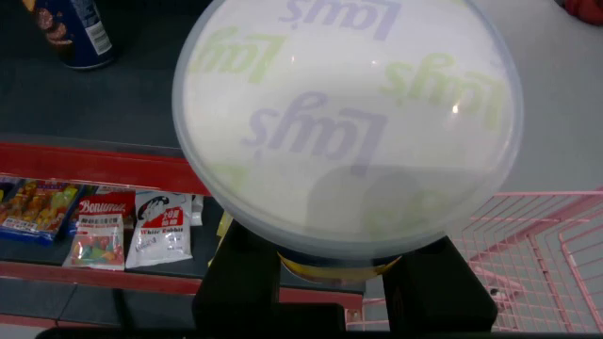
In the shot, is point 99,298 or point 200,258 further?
point 99,298

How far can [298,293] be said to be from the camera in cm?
65.2

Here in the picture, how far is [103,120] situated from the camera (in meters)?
0.341

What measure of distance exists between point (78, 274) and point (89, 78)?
19.27 inches

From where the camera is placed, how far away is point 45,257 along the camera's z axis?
2.185 ft

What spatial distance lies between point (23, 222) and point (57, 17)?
0.548 metres

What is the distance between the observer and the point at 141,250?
0.666 m

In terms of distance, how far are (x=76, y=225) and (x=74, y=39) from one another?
1.540 feet

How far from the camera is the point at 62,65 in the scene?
1.334 ft

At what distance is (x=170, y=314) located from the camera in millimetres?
987

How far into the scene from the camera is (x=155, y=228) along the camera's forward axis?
2.223ft

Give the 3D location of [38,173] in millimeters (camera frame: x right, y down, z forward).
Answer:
(-281, 2, 330)

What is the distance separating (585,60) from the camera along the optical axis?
2.027 m

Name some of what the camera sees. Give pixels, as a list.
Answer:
- translucent lid (349, 122)
- pink wire cart (556, 254)

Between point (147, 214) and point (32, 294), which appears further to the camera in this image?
point (32, 294)

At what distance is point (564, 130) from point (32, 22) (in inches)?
90.16

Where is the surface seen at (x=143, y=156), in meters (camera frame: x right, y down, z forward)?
(-0.158, -0.015, 0.311)

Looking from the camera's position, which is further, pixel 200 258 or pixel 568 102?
pixel 568 102
